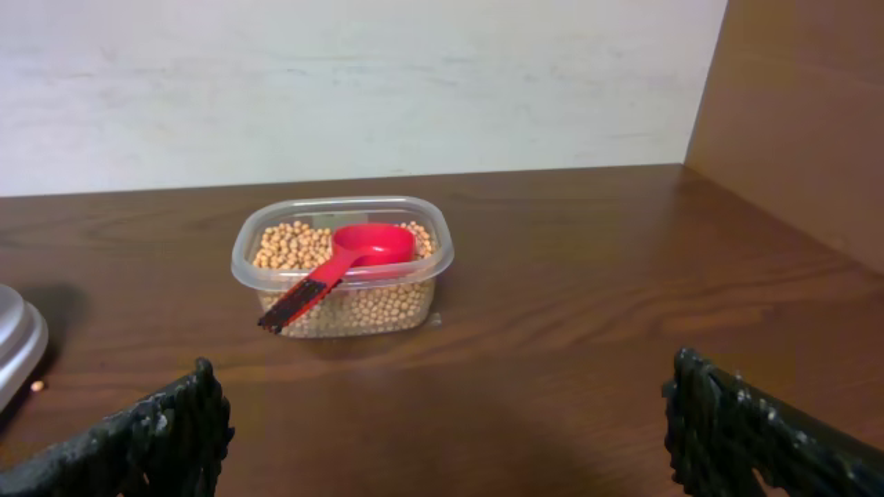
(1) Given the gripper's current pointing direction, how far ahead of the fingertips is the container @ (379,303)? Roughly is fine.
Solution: about 8 inches
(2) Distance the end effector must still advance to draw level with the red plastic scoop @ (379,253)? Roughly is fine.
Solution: about 9 inches
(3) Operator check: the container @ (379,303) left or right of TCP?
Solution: left
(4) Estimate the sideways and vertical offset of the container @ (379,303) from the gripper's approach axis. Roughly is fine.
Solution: 2 inches left and 4 inches down
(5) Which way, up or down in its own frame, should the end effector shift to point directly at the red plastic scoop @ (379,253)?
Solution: down
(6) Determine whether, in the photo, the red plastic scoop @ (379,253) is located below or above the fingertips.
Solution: above
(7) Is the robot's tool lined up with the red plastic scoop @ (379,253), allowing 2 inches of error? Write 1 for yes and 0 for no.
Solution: 0
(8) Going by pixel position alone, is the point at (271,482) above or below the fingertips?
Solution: below
